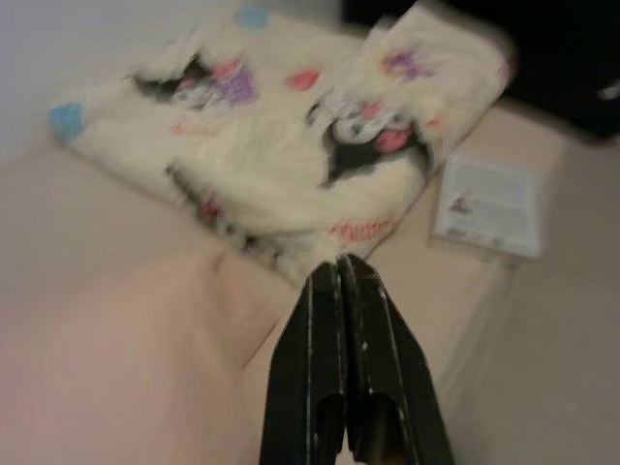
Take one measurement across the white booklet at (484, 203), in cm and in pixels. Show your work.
True size: about 16.8 cm
Endpoints: (440, 193), (540, 216)
Size in pixels = sqrt((540 - 440)^2 + (216 - 193)^2) = 103 px
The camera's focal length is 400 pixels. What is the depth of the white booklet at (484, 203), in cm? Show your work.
Depth = focal length * true size / size in pixels = 400 * 16.8 / 103 = 65.2 cm
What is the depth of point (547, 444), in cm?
74.5
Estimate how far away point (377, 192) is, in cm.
55.1
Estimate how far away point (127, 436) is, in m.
0.28
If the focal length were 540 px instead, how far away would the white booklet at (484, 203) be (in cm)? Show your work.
Depth = focal length * true size / size in pixels = 540 * 16.8 / 103 = 88.1 cm
